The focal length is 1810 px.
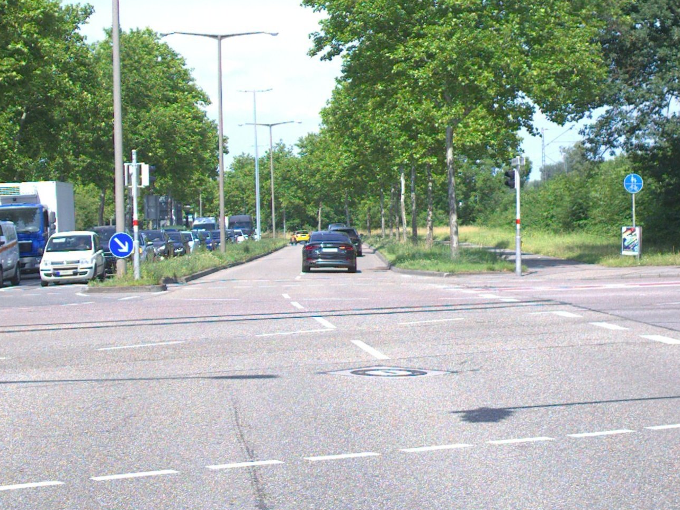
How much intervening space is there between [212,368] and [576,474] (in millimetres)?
7676

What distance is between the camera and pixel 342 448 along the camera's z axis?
11596 mm

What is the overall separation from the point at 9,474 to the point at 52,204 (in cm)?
5117

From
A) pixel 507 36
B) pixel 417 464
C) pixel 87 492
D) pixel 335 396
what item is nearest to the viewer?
pixel 87 492

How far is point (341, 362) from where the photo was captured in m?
18.3

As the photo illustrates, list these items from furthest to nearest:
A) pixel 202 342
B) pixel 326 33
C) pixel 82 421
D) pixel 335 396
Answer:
pixel 326 33, pixel 202 342, pixel 335 396, pixel 82 421

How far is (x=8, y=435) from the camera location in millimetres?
12377

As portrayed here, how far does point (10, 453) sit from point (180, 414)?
7.70ft

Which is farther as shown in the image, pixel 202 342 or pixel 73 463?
pixel 202 342

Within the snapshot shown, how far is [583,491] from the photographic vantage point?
9.79 metres

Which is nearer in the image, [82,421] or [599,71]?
[82,421]

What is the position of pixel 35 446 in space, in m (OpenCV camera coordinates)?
(-1.96, 1.22, 11.72)

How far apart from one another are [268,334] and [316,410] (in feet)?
30.5

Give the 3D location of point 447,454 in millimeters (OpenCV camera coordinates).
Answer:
(672, 1237, 11359)

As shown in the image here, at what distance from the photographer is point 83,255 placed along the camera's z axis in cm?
5120

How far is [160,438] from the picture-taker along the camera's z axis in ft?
40.2

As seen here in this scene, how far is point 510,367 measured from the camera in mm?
17694

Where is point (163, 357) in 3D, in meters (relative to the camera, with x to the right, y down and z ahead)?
(-1.85, 1.07, 19.14)

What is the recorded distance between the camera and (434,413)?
13.5m

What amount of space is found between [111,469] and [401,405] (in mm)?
3832

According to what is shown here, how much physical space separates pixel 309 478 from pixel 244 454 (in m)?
1.11

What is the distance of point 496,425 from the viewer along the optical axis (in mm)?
12781

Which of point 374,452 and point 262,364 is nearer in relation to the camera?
point 374,452
